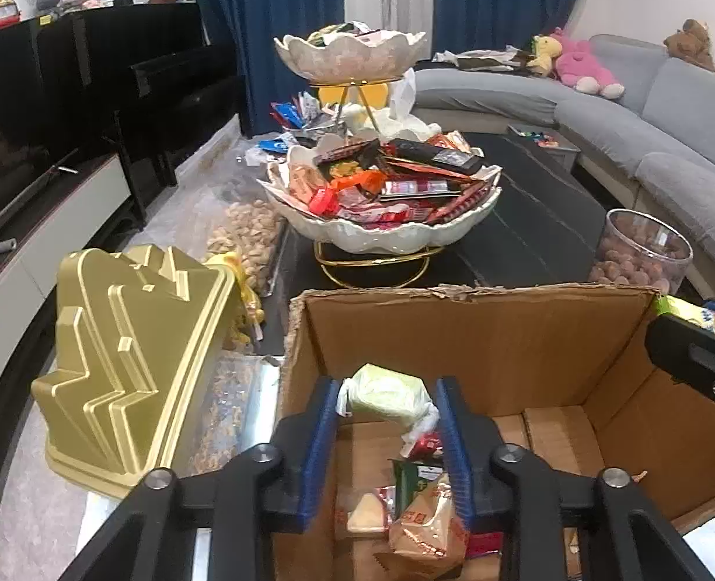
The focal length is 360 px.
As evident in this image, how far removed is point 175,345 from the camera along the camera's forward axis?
0.219m

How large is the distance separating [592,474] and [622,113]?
1822mm

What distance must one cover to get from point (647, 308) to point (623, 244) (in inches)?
3.26

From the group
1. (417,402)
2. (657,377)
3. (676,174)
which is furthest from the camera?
(676,174)

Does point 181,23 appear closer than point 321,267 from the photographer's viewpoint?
No

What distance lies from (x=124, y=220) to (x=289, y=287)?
1.347 meters

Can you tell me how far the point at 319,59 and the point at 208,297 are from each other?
0.284 metres

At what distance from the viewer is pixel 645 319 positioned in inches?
7.35

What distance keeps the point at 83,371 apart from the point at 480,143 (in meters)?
0.877

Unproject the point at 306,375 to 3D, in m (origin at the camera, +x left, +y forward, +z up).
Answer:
(0.027, 0.186, -0.045)

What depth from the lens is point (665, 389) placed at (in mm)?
163

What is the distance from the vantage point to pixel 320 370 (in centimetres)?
21.9

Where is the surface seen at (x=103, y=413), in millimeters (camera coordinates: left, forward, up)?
(146, 158, -68)

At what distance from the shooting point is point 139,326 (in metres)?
0.196

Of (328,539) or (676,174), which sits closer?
(328,539)

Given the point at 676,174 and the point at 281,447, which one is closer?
the point at 281,447

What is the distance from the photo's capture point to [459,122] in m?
1.569

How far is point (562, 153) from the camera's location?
134.0 centimetres

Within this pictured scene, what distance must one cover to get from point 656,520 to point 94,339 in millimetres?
253

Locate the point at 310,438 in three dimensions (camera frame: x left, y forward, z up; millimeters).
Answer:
(13, 88, -38)

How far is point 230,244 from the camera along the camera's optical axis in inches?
18.13

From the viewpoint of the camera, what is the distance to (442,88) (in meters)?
1.480

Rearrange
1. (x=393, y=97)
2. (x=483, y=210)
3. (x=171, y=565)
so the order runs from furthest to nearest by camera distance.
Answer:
(x=393, y=97) → (x=483, y=210) → (x=171, y=565)
